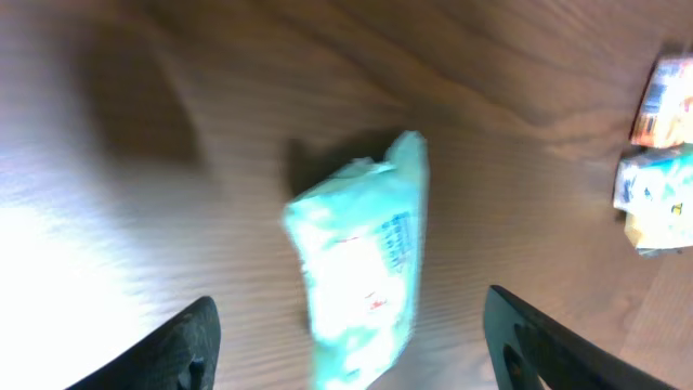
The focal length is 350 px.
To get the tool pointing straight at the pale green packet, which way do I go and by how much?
4mm right and 5mm up

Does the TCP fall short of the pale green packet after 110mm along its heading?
nope

